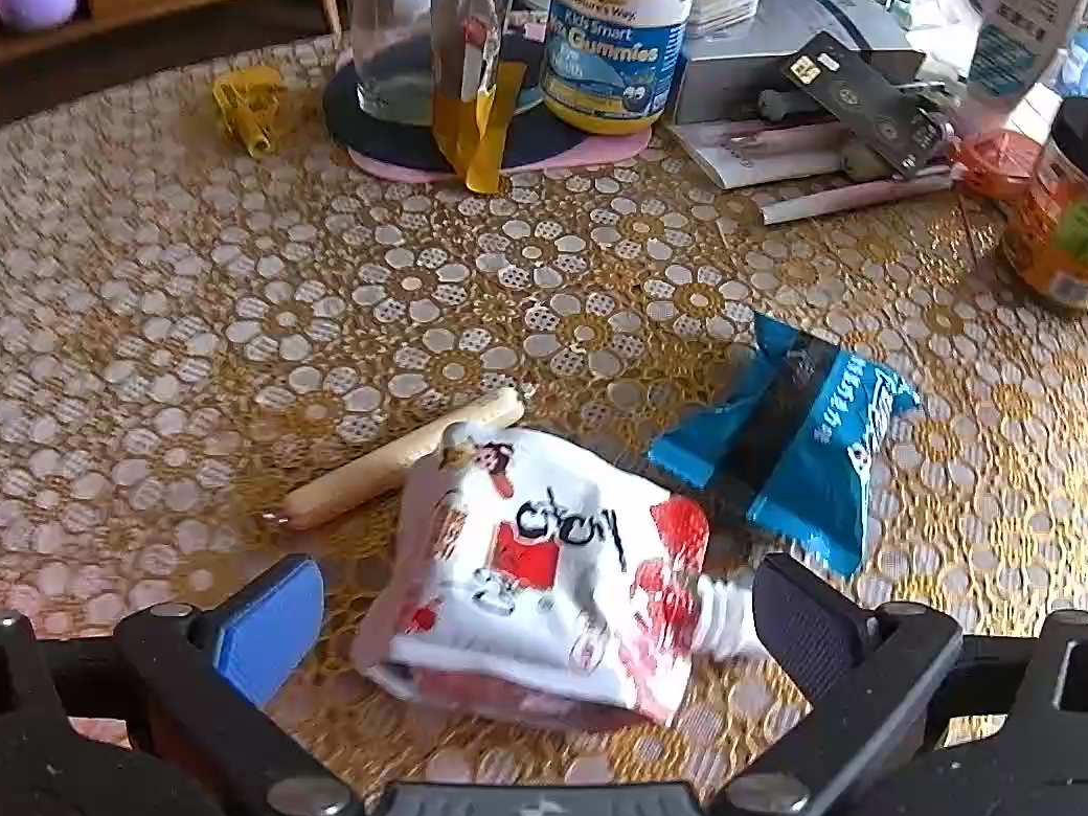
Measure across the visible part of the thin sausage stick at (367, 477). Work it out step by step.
Physical size ≈ 8.5 cm
Opposite edges: (277, 524), (523, 396)
Size in the image = √((523 - 277)² + (524 - 396)²) = 277 px
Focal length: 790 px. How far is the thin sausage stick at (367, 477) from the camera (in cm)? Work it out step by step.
Distance = focal length × physical size / size in the image = 790 × 8.5 / 277 = 24.2 cm
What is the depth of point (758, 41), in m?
0.36
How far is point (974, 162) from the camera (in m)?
0.35
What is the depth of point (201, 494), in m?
0.23
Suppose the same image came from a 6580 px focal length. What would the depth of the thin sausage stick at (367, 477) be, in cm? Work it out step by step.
Distance = focal length × physical size / size in the image = 6580 × 8.5 / 277 = 201.9 cm
